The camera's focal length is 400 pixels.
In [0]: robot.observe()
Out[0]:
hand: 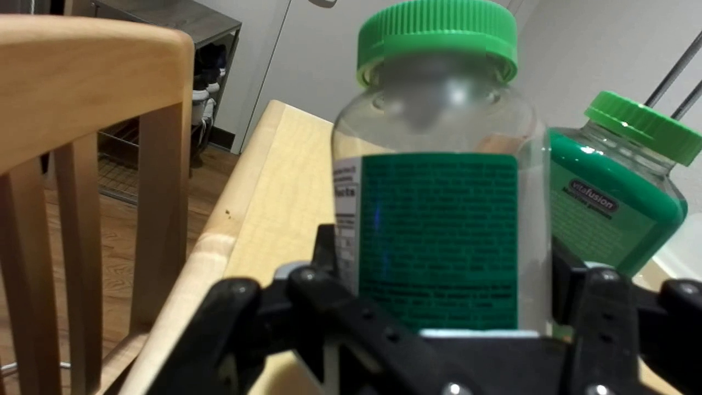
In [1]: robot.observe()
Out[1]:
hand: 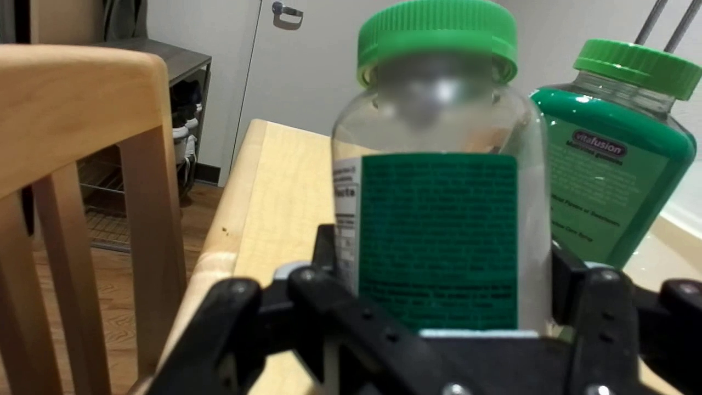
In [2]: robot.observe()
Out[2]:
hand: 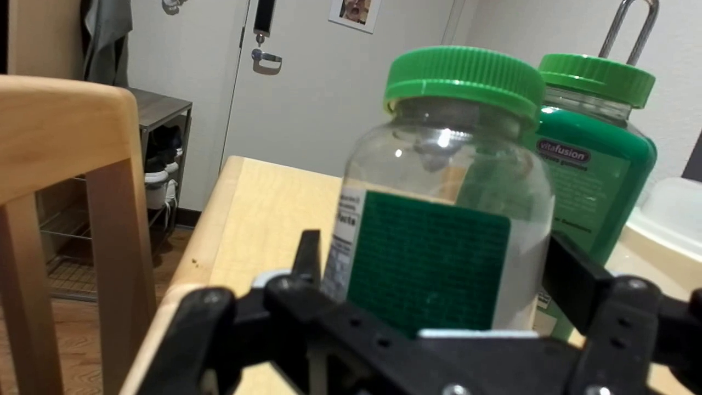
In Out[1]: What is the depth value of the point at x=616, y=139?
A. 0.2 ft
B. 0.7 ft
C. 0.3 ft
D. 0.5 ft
B
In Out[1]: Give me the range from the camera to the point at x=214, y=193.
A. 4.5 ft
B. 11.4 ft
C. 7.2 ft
C
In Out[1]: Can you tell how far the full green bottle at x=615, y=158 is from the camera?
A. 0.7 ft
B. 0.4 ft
A
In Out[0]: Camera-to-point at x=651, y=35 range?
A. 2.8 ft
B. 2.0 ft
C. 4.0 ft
C
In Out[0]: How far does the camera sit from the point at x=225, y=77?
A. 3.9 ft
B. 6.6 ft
B
